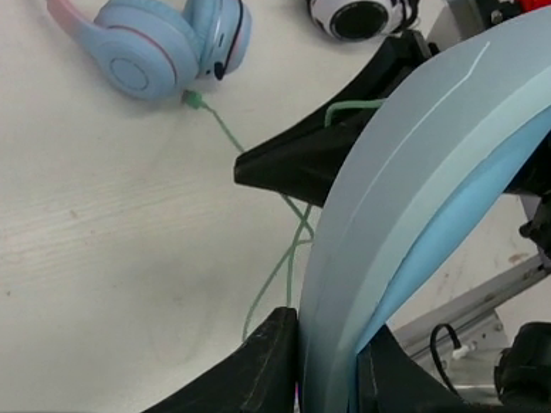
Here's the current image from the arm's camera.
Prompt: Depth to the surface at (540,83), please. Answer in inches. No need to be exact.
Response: Around 4 in.

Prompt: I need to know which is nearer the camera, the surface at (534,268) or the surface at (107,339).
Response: The surface at (107,339).

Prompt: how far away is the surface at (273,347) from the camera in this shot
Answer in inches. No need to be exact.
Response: Around 4 in.

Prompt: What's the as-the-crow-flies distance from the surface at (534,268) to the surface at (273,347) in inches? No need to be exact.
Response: Around 30 in.

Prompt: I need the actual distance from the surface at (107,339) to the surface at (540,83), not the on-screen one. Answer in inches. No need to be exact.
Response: Around 16 in.

